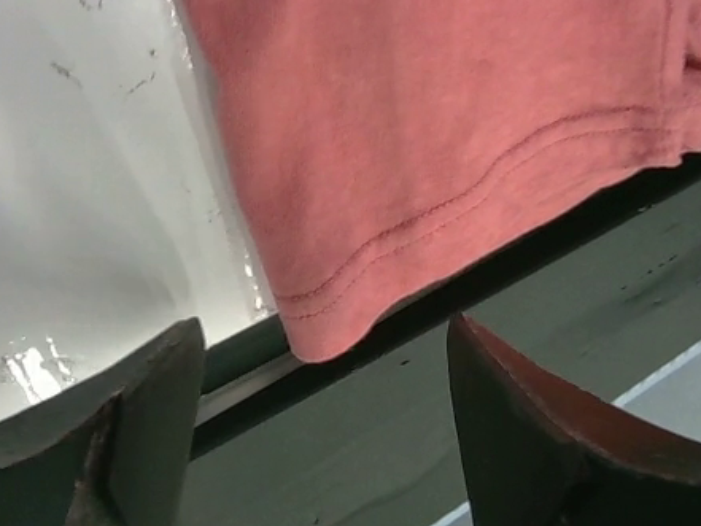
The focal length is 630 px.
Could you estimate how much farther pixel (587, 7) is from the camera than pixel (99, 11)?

5.2 cm

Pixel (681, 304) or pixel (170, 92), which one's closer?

Pixel (170, 92)

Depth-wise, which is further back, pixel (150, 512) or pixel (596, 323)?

Pixel (596, 323)

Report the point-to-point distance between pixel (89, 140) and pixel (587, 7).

12.8 cm

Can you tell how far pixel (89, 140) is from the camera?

12.2 cm

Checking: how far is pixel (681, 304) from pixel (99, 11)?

28.8 cm

